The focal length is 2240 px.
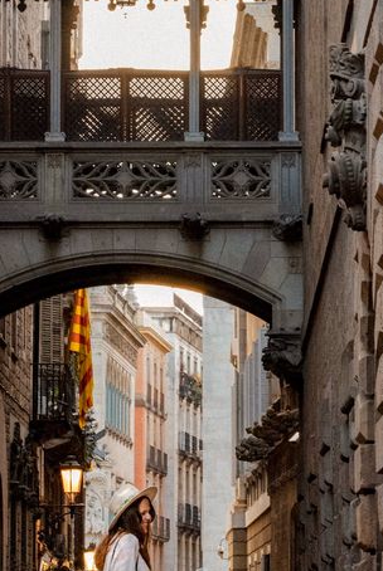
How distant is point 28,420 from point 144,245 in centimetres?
1437

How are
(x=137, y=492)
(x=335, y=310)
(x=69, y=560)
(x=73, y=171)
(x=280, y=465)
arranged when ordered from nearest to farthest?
1. (x=137, y=492)
2. (x=335, y=310)
3. (x=73, y=171)
4. (x=280, y=465)
5. (x=69, y=560)

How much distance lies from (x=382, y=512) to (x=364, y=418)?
1807 millimetres

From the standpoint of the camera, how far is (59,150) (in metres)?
27.1

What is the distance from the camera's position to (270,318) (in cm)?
2748

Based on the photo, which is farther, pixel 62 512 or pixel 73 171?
pixel 62 512

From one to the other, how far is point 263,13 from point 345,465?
98.5ft

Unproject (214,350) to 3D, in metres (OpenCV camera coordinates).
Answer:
(0.82, 2.28, 79.01)

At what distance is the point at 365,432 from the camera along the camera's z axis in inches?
519

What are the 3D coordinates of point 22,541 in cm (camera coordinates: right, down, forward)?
(-303, 458, 4003)

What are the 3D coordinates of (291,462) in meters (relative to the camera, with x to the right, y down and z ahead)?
(1.36, 2.41, 30.58)

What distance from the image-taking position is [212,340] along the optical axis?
7982 cm

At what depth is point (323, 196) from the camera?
855 inches

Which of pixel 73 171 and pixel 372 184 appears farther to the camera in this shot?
pixel 73 171

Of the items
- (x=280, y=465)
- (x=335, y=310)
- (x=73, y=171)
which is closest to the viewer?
(x=335, y=310)

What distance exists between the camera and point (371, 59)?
40.7ft

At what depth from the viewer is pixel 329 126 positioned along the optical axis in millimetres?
13775

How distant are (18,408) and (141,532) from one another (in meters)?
27.8

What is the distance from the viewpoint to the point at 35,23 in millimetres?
44634

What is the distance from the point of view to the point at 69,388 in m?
42.8

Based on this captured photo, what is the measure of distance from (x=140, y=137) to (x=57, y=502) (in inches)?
911

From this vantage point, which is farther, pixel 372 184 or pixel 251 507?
pixel 251 507

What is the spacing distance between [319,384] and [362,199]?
929 cm
